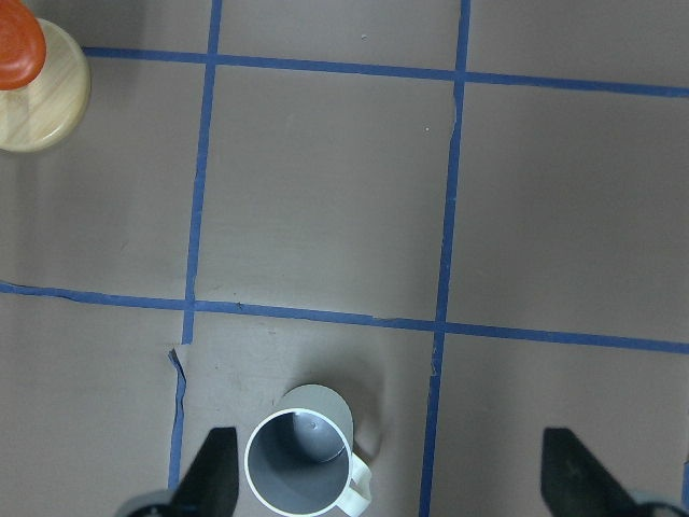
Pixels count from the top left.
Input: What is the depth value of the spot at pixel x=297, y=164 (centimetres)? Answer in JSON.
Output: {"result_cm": 47.7}
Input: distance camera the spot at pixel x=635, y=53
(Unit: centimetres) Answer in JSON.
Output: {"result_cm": 46.6}
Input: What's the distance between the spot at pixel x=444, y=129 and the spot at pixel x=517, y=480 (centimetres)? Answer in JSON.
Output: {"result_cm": 33.6}
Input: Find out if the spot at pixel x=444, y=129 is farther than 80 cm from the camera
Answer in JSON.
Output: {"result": false}
